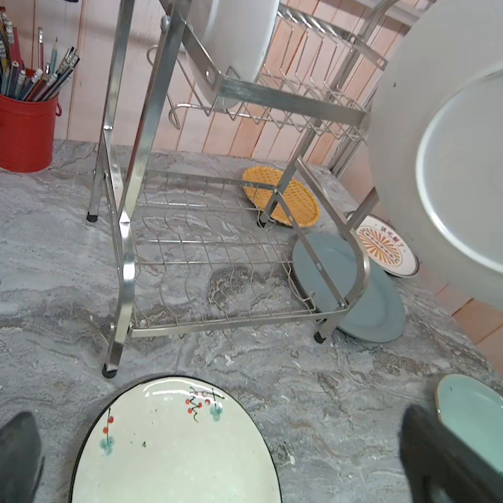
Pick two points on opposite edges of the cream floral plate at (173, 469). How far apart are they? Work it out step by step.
Actual span: about 19.1 cm
Opposite edges: (79, 456), (270, 456)
Span in the image = 270 - 79 = 191 px
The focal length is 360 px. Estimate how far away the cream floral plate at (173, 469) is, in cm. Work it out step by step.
Distance = focal length * actual span / span in the image = 360 * 19.1 / 191 = 36.0 cm
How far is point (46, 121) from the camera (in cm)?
53.3
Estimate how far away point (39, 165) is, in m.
0.575
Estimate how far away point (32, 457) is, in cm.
8.8
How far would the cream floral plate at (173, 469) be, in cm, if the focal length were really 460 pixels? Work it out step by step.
Distance = focal length * actual span / span in the image = 460 * 19.1 / 191 = 46.0 cm
